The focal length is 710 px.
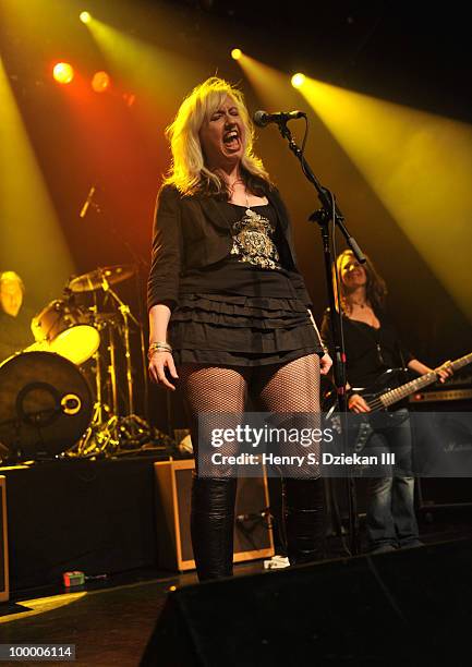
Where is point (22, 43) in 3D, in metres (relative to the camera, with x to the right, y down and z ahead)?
(-1.78, -2.42, 5.91)

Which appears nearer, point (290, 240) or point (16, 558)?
point (290, 240)

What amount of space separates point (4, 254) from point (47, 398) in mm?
2973

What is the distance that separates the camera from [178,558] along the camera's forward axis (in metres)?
3.95

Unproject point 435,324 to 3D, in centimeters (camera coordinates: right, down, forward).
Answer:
(172, -8, 612)

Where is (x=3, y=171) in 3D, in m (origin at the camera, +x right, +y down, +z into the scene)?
(-2.15, -1.50, 6.59)

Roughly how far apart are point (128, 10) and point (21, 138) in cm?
155

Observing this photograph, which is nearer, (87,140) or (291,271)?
(291,271)

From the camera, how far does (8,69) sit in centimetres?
609

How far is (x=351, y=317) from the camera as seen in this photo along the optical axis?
4.34 metres

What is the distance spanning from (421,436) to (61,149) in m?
4.16

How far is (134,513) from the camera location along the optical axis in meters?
4.20

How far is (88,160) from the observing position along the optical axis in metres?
6.75

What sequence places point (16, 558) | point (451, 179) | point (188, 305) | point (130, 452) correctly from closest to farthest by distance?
point (188, 305) → point (16, 558) → point (130, 452) → point (451, 179)

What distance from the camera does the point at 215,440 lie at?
191 centimetres

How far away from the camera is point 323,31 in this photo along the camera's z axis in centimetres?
571

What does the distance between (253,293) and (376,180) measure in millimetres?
4483

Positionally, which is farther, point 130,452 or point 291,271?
point 130,452

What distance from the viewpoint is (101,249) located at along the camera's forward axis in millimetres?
6988

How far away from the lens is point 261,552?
426 cm

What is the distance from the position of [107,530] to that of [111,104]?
4.03 metres

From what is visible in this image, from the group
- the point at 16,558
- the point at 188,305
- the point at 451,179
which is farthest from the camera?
the point at 451,179

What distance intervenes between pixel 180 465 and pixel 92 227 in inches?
137
